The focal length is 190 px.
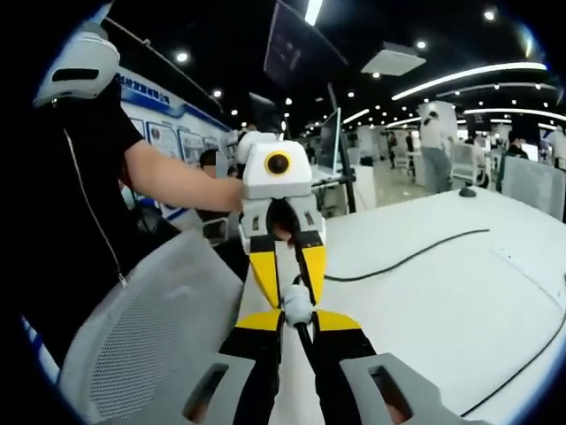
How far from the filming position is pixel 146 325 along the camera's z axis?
16.4 centimetres

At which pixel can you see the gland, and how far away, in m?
(298,305), 0.112 m

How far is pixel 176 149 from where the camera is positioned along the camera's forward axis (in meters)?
2.14

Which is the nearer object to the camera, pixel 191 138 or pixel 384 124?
pixel 191 138

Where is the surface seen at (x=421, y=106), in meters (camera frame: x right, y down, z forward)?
(4.018, -3.462, 3.891)

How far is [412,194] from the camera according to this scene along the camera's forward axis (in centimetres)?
317.9

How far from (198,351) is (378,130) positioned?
6.22m

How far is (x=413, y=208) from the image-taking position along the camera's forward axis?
1.952 ft

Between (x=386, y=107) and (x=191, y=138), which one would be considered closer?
(x=191, y=138)

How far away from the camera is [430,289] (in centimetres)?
24.4

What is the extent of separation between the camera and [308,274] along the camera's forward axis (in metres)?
0.14

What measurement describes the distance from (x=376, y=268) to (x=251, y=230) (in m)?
0.29

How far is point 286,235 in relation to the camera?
0.23 metres

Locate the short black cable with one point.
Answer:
(305, 340)

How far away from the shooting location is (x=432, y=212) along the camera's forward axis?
527mm

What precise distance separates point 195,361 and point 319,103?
5878mm

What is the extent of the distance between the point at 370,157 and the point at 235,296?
229.77 inches

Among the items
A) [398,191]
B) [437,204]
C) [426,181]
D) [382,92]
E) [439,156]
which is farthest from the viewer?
[382,92]

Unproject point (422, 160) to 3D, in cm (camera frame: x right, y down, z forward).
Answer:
(269.3, -120.4, 299.1)
